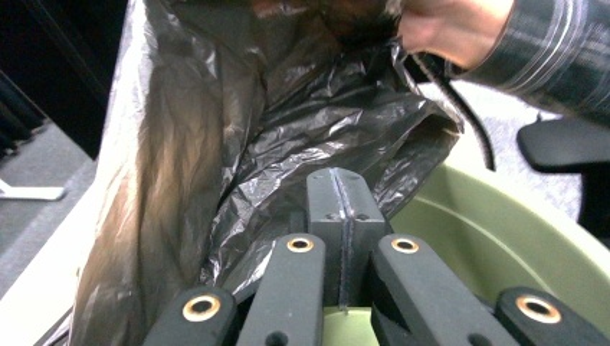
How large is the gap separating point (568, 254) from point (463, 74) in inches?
6.06

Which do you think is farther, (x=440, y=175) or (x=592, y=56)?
(x=592, y=56)

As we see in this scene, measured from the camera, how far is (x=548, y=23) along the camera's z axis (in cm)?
20.0

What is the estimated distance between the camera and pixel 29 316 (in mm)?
372

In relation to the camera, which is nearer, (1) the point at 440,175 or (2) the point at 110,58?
(1) the point at 440,175

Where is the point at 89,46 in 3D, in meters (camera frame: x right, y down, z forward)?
(-0.918, -0.539, 1.321)

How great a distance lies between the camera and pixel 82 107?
1.377 metres

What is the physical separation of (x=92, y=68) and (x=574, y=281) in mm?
1663

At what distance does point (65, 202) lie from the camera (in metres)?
1.549

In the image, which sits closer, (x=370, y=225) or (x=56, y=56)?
(x=370, y=225)

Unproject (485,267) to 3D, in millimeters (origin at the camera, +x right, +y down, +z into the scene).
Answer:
(95, 50, 164)

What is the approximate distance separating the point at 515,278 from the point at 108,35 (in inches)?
63.04

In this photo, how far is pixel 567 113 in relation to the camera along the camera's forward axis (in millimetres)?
242

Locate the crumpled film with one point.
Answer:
(288, 121)

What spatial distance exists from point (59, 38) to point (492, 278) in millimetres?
1613

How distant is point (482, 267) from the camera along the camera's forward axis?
16.5cm

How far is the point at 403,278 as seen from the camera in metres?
0.061

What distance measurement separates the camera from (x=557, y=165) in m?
0.378
